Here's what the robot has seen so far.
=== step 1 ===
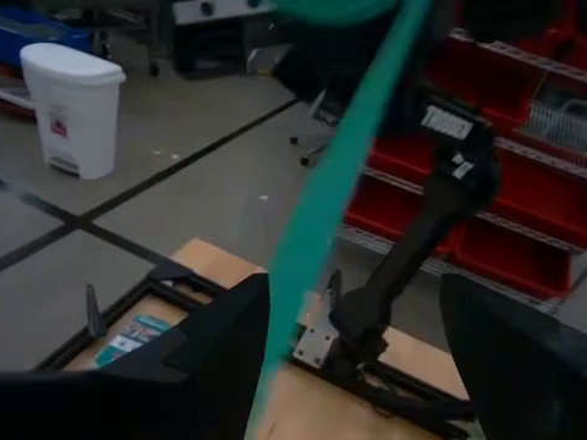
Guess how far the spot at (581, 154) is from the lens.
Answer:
It's 171.5 centimeters away.
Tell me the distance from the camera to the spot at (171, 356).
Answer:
Roughly 6.3 centimeters from the viewpoint.
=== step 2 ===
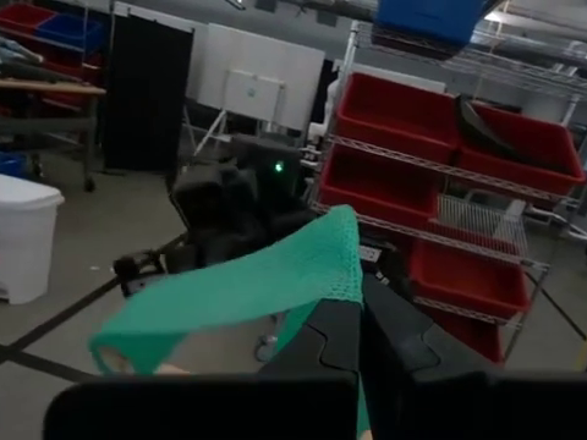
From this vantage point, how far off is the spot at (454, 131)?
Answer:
About 178.8 centimeters.
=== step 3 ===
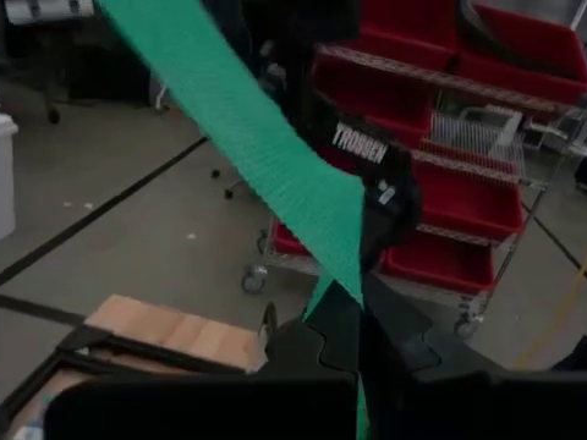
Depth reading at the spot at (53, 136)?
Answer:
About 346.8 centimeters from the camera.
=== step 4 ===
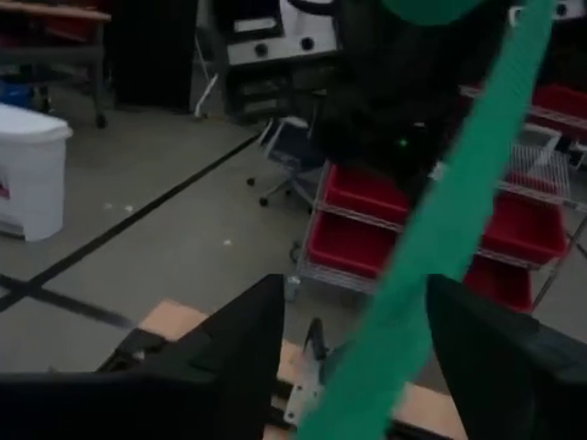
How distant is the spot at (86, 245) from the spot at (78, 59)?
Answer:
Roughly 208.5 centimeters in a straight line.
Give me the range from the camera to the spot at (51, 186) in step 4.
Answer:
210.6 centimeters.
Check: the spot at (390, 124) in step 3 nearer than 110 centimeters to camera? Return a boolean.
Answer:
False
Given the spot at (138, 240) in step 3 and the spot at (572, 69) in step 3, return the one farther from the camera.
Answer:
The spot at (138, 240) in step 3 is the more distant one.
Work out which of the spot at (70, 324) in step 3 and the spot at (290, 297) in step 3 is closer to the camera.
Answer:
That's the spot at (70, 324) in step 3.
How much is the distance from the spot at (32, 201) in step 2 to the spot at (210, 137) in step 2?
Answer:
The distance is about 333.9 centimeters.
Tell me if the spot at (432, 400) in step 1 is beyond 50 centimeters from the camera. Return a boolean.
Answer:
True
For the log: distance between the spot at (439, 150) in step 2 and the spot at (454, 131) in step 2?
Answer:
Around 15.5 centimeters.
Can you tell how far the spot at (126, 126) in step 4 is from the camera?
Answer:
It's roughly 402.0 centimeters from the lens.
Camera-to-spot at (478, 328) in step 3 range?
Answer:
It's roughly 218.3 centimeters from the lens.
